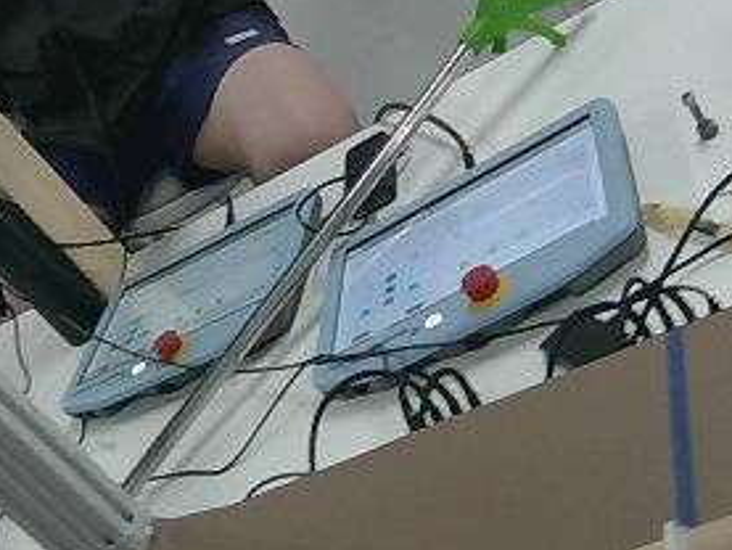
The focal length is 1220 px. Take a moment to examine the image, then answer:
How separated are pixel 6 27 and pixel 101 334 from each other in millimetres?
558

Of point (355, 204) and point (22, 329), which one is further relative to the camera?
point (22, 329)

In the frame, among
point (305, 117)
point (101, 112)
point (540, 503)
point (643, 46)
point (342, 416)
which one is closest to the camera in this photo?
point (540, 503)

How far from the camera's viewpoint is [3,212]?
55.16 inches

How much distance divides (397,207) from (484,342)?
0.317 metres

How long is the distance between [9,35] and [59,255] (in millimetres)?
412

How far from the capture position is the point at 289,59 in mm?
1622

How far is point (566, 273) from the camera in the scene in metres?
0.903

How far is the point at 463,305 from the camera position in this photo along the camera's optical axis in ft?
3.117

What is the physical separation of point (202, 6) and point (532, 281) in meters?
0.951

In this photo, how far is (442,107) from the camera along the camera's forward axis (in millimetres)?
1325

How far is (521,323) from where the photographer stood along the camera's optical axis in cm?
93.0

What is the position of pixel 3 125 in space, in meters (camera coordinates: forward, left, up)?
(1.469, 0.433, 0.178)

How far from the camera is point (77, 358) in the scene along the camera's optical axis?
1426 millimetres

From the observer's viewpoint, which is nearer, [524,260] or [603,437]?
[603,437]

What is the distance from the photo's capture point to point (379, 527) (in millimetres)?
691

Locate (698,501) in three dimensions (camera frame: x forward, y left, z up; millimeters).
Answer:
(566, -155, -105)

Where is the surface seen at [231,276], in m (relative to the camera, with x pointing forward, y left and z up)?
(1.270, 0.140, -0.001)

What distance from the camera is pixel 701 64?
106.8cm

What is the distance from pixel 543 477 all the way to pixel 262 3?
128.6cm

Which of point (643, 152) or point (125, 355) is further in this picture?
point (125, 355)

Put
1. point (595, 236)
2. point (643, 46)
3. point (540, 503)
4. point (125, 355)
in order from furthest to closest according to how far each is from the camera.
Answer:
1. point (125, 355)
2. point (643, 46)
3. point (595, 236)
4. point (540, 503)

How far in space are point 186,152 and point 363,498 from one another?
3.504 ft
